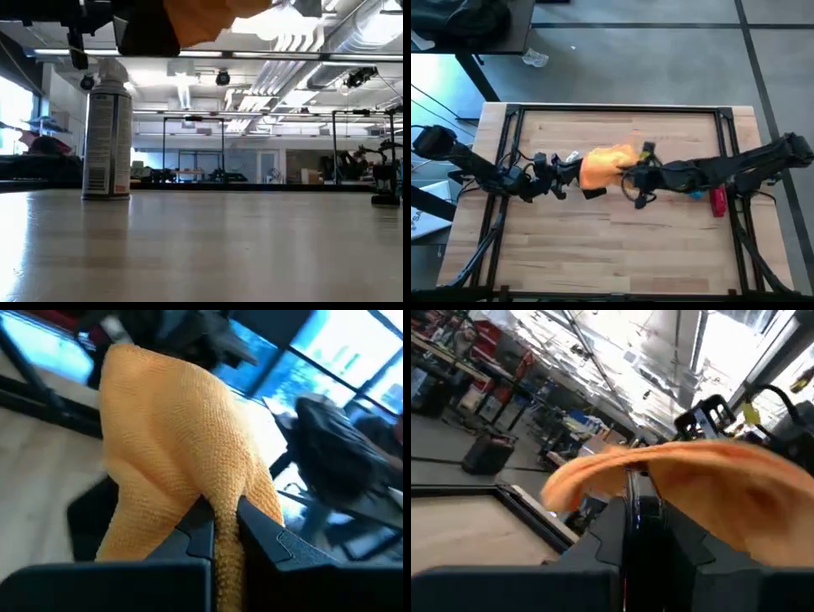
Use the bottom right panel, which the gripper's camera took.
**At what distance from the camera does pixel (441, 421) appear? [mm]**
Roughly 3720 millimeters.

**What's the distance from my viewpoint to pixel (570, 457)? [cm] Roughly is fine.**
Roughly 256 centimeters.

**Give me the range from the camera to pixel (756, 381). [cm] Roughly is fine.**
Roughly 255 centimeters.

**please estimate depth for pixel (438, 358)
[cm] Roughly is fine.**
Roughly 344 centimeters.

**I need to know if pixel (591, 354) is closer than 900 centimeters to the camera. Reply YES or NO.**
YES.

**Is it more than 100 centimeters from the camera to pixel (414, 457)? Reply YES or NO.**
YES.

